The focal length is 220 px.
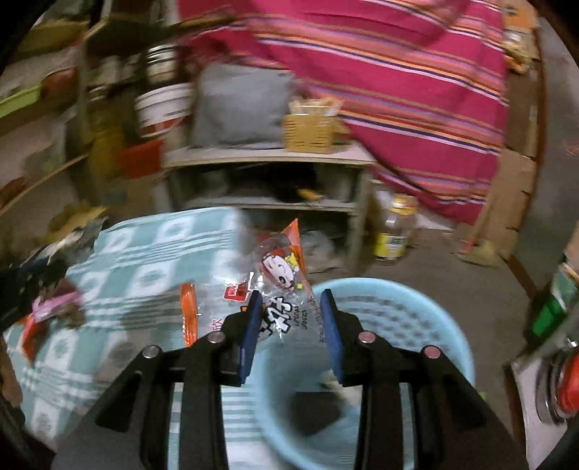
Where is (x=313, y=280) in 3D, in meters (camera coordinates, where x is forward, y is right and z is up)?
(0.984, 0.101, -0.190)

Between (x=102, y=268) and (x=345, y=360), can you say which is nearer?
(x=345, y=360)

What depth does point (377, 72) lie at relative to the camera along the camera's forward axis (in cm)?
74.1

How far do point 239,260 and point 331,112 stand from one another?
1.921ft

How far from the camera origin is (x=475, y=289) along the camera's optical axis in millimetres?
845

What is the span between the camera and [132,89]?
76.7 centimetres

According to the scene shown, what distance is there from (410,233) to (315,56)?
960 millimetres

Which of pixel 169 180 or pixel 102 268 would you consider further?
pixel 169 180

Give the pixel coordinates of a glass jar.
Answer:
[393,231]

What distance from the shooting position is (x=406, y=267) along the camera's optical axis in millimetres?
1023

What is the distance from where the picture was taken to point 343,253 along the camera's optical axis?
3.308ft

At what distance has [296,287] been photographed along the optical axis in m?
0.12

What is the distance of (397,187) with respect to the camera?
108.8 centimetres

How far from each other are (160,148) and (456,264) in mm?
1600

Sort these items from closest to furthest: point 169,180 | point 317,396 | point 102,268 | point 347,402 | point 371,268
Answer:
point 347,402
point 317,396
point 102,268
point 169,180
point 371,268

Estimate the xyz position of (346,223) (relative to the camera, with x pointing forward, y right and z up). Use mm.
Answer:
(1039, 264, 64)

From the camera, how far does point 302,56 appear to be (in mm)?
745

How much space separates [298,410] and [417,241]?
1.21m
